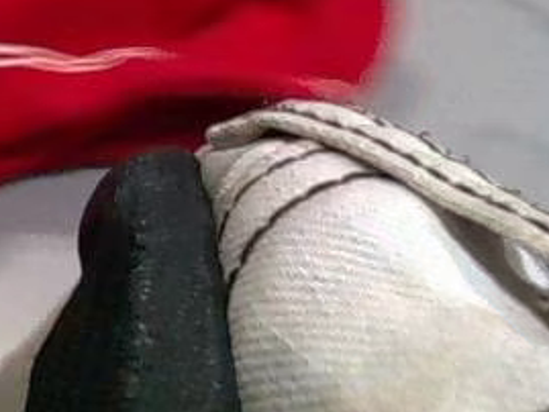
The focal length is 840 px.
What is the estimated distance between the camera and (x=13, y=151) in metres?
0.29

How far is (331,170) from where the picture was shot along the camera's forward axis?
0.268 ft

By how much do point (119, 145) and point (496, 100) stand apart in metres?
0.16

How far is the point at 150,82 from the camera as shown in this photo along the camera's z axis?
0.28 meters

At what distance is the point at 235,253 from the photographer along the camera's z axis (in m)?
0.07

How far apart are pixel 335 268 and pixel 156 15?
0.30 m

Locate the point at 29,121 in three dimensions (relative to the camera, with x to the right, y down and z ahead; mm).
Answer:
(-83, -28, 276)

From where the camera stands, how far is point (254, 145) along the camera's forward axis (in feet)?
0.29

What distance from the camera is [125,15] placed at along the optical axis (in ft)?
1.11

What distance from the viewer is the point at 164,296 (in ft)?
0.21

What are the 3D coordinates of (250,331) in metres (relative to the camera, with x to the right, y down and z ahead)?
(-0.002, 0.010, 0.066)

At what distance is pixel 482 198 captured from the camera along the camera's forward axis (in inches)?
3.15

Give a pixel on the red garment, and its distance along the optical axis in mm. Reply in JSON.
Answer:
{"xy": [3, 19], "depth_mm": 303}

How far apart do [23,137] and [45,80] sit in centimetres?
2.1
